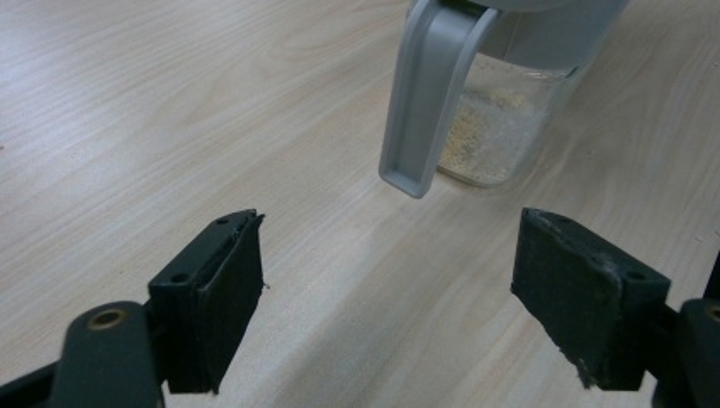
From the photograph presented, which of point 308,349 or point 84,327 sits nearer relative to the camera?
point 84,327

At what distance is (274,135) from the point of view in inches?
7.83

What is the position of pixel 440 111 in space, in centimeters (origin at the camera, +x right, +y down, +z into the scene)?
(2.6, -3.0, 12.0)

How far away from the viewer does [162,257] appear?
0.155 meters

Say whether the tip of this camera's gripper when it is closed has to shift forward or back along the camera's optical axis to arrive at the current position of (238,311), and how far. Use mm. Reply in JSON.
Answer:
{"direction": "back", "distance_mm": 32}

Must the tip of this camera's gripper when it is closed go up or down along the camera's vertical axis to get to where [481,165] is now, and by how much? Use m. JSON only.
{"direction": "up", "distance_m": 0.026}

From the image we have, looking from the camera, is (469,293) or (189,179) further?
(189,179)

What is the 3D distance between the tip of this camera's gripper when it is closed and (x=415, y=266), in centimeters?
5.0

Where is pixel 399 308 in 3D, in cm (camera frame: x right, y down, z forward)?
(1.6, 4.1, 14.7)

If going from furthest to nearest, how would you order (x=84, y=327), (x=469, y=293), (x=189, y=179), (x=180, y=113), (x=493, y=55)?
(x=180, y=113) → (x=189, y=179) → (x=469, y=293) → (x=493, y=55) → (x=84, y=327)

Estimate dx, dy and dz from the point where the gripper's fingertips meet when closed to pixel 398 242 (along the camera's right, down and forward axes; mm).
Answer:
(7, 9, 51)

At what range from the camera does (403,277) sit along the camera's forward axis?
0.507 feet

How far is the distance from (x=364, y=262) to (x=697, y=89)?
252 mm

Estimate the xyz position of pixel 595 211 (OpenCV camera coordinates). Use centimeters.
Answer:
(11.4, 0.4, 17.8)

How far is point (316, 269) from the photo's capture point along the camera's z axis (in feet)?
0.509

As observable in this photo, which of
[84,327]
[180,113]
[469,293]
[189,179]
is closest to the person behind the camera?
[84,327]

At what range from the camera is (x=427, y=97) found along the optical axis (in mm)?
121

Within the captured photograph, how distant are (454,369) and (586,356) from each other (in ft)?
0.224

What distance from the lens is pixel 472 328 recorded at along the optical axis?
143 mm

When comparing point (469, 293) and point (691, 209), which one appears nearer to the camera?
point (469, 293)

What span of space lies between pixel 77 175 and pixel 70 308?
0.070 metres

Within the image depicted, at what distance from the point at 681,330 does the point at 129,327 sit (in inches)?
3.60

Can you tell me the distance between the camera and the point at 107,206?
16.8cm

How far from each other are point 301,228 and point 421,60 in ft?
0.291

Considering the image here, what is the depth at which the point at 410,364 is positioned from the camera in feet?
0.442

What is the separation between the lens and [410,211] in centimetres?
17.4

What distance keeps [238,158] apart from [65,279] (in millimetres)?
88
